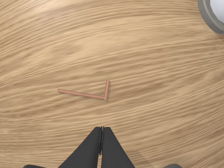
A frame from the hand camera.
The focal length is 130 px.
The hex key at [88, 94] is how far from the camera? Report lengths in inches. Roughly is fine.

7 inches or so.

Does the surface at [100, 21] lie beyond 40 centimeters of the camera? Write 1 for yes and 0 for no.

0

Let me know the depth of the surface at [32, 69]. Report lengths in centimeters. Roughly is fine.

Close to 18 centimeters.

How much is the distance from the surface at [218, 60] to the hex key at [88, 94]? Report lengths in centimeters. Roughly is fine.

Roughly 23 centimeters.

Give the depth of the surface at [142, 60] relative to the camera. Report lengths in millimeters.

About 184 millimeters from the camera.

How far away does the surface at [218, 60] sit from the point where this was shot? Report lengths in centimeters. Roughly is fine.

About 19 centimeters from the camera.

